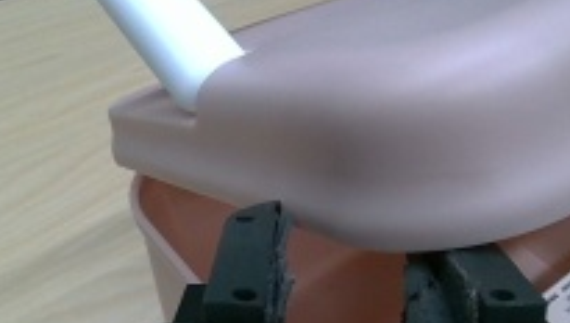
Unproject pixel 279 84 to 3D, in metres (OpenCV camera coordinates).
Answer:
(-0.001, -0.013, 0.107)

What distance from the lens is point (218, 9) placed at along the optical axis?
0.555 meters

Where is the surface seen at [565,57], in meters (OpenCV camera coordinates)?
(0.043, -0.016, 0.093)

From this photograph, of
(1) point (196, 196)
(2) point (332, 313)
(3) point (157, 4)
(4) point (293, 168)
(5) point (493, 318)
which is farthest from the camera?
(2) point (332, 313)

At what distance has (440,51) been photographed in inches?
4.02

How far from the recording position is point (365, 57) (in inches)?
3.73

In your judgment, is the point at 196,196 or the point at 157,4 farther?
the point at 196,196

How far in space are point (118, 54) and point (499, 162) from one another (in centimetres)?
44.7

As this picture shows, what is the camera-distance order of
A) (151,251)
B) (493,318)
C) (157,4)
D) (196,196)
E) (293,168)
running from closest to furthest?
(493,318)
(293,168)
(157,4)
(151,251)
(196,196)

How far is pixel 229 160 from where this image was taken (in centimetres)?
13.6

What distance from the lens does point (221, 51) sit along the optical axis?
151mm

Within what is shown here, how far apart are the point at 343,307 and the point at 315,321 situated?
1.8 centimetres

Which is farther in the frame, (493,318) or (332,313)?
(332,313)

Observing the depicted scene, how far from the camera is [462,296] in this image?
8.0 centimetres

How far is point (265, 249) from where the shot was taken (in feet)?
0.290

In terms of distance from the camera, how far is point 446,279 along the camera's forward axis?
88 mm

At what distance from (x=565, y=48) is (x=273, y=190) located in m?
0.057

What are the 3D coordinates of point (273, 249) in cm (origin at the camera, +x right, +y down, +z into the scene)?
(-0.2, 1.3, 9.0)

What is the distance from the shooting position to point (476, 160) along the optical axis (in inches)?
3.48

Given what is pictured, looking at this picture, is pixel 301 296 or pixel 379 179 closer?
pixel 379 179

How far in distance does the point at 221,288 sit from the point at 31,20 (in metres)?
0.517

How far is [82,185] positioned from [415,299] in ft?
1.079

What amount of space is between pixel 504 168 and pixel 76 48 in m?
0.465
